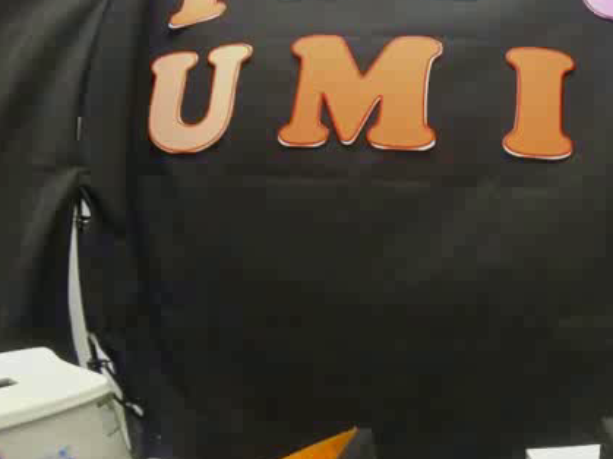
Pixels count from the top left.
3D distance between point (429,86) and point (514,260): 52.1 cm
camera range to point (527,142): 98.2 cm
closer one (point (148,252), point (429,86)): point (429,86)
less depth (point (603,326) vs point (108,104)): point (603,326)
point (514,260) vs point (182,218) farther: point (182,218)
